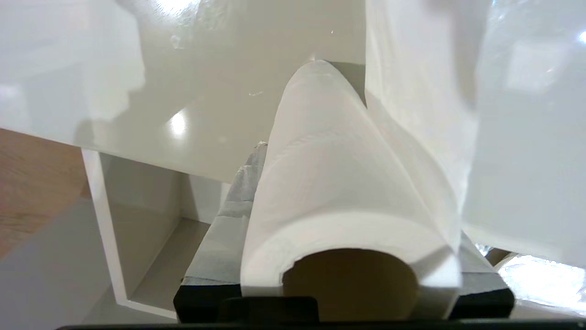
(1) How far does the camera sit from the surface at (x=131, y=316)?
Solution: 341 millimetres
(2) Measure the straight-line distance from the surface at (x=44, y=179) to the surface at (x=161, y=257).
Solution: 1011 millimetres
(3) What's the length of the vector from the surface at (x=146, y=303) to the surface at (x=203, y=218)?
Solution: 137 millimetres
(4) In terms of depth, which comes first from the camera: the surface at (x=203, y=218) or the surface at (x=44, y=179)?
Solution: the surface at (x=203, y=218)
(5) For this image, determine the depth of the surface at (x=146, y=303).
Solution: 343 millimetres
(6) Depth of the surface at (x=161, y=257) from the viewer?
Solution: 386 millimetres
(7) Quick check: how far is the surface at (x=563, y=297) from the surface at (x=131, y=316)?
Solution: 576 millimetres
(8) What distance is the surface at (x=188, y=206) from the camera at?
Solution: 457 millimetres
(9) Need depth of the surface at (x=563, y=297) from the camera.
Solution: 417 millimetres
